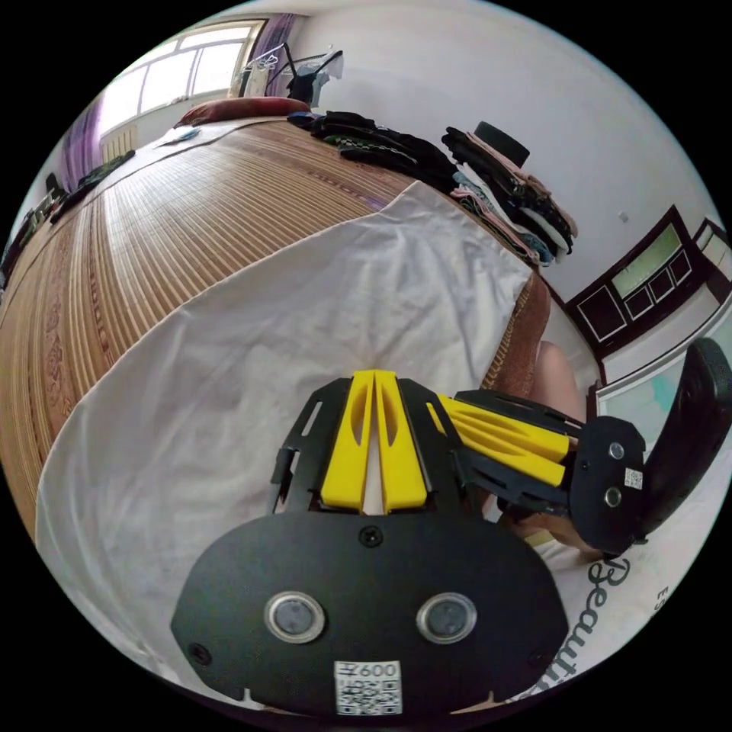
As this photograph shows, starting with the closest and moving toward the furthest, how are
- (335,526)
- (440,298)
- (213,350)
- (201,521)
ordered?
(335,526)
(201,521)
(213,350)
(440,298)

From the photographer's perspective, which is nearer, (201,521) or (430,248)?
(201,521)

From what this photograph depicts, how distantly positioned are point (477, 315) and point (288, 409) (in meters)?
0.347

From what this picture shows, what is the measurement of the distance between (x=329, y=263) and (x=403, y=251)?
150mm

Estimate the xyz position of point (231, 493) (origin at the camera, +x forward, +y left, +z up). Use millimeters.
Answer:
(143, 118, -103)

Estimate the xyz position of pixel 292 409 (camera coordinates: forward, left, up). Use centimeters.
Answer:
(19.4, 7.3, -3.5)

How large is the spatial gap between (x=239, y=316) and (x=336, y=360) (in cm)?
12.1

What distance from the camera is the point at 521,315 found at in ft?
1.391

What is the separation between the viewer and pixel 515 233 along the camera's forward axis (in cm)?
55.7

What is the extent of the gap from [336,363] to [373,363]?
43 mm

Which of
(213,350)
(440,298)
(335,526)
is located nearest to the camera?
(335,526)

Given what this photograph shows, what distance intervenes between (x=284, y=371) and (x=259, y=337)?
4.8cm

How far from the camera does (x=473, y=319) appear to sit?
347 mm

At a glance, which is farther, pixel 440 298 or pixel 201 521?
pixel 440 298

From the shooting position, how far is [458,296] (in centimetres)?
35.2

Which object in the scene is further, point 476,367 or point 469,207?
point 469,207

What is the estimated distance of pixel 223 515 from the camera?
132mm

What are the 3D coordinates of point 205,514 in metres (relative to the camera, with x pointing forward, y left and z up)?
(0.125, 0.140, -0.121)

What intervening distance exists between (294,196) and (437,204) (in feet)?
1.145

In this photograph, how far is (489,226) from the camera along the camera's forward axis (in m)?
0.618

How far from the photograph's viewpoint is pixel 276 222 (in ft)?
1.045

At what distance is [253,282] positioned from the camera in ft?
0.733

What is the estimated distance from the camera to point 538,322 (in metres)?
0.456
